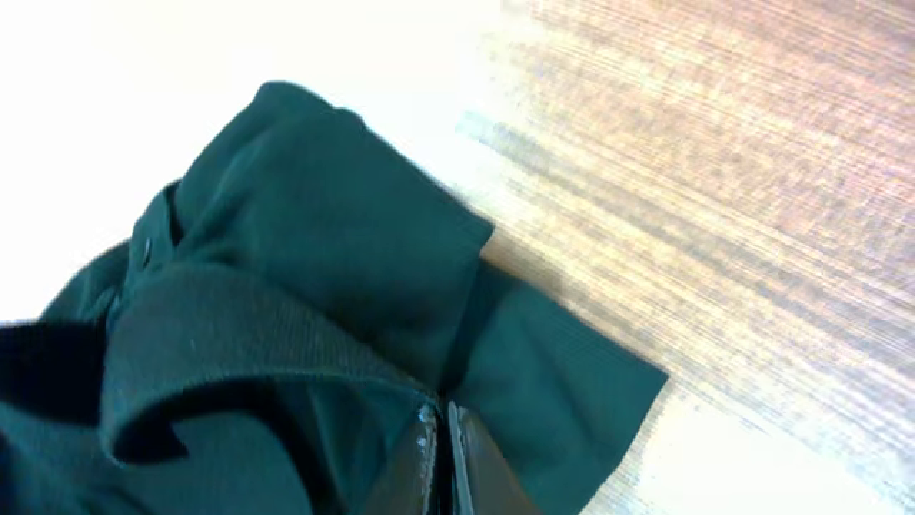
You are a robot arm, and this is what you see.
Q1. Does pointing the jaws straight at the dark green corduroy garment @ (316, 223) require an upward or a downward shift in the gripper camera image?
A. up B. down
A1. A. up

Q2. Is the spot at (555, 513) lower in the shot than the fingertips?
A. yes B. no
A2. A. yes

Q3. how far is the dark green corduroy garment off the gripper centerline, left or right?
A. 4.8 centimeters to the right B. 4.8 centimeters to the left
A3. B. 4.8 centimeters to the left

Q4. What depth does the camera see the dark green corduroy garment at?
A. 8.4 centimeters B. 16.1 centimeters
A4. B. 16.1 centimeters

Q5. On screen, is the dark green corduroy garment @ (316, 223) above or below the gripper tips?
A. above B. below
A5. A. above

